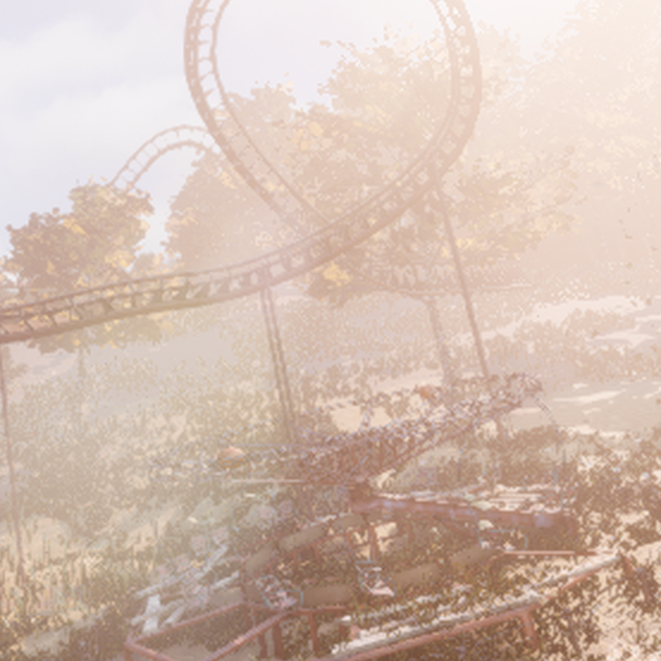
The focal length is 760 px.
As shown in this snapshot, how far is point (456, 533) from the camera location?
20678mm

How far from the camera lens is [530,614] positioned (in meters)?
14.8

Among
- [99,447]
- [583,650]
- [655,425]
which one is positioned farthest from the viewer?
[99,447]

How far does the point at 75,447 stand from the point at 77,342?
7040 millimetres

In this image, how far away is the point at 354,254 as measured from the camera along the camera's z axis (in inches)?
1549

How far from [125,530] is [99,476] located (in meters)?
11.3

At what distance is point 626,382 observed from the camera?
140 ft

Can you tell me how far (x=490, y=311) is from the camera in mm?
65317

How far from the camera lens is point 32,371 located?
70.1 meters

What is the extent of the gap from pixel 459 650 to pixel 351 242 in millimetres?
19217

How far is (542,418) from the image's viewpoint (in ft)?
123

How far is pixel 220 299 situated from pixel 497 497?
40.4 feet

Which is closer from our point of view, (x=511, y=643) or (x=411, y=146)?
(x=511, y=643)

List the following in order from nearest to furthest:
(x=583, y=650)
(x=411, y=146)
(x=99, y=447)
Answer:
(x=583, y=650)
(x=411, y=146)
(x=99, y=447)

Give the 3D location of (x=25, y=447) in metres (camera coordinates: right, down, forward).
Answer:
(-19.37, 6.74, 51.24)

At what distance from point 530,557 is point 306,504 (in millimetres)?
13794

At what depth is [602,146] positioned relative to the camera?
65.6 metres

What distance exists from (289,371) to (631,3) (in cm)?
4392

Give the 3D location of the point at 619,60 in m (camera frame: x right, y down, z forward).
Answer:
(25.52, -23.89, 63.73)

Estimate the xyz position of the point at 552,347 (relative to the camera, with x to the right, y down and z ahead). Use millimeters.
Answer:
(14888, 568, 52684)

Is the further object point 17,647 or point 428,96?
point 428,96

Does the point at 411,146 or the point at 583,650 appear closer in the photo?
the point at 583,650

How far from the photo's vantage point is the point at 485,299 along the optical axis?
78.1m
